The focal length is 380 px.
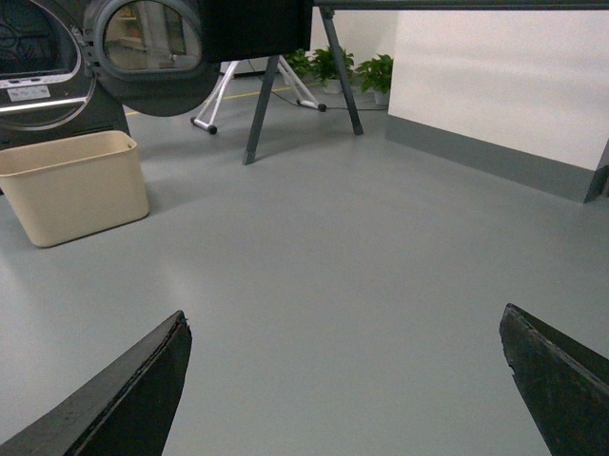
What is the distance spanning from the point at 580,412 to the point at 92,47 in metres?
1.653

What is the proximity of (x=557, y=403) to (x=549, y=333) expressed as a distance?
0.047ft

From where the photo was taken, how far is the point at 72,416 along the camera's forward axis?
65 mm

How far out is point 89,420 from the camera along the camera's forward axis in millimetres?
64

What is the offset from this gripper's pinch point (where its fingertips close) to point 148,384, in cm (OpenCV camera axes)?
(-4.0, 0.9, -2.2)

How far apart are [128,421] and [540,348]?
0.087m

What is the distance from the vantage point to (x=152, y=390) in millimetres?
80

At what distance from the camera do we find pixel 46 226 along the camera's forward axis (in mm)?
1057

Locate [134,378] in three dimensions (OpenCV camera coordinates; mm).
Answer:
(-34, 29, 74)

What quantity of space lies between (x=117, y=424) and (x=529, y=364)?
0.089 m

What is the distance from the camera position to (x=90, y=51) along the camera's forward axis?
4.407 feet

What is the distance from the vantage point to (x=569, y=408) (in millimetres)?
77

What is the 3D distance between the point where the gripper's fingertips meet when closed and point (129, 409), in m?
0.051

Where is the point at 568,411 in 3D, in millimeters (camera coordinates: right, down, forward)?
(54, 37, 77)

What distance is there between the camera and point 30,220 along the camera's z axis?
40.68 inches

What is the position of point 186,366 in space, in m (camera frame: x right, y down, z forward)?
(-0.031, 0.035, 0.100)

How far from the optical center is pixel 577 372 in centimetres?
7.4

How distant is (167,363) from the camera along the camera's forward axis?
0.086 m
